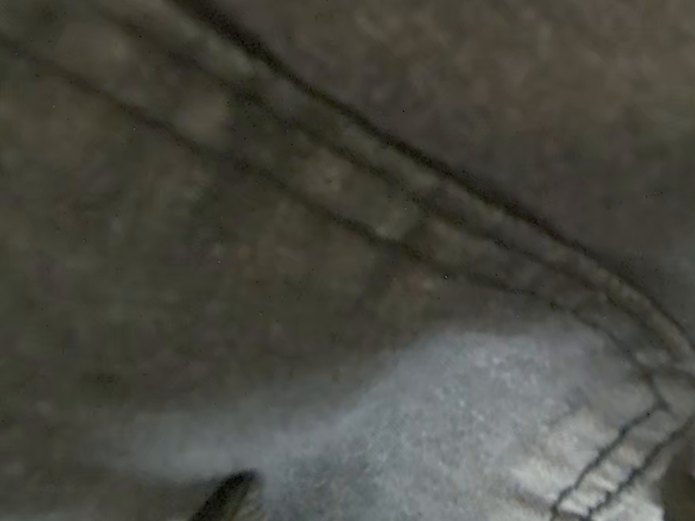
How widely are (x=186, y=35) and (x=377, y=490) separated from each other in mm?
82

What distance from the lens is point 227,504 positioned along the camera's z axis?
0.095 meters

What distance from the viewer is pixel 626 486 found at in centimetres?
9.6

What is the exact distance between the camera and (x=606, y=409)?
8.5cm

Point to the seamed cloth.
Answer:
(356, 70)

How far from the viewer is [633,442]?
0.089m

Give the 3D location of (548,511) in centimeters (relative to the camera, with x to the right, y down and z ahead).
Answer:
(3.7, 4.2, 10.5)

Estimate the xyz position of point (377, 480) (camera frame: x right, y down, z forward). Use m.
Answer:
(0.006, 0.035, 0.105)

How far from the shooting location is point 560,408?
87 millimetres

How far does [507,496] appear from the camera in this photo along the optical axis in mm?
105

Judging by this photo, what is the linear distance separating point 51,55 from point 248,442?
0.167 ft

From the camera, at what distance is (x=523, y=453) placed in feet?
0.318

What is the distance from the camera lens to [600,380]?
0.267 feet
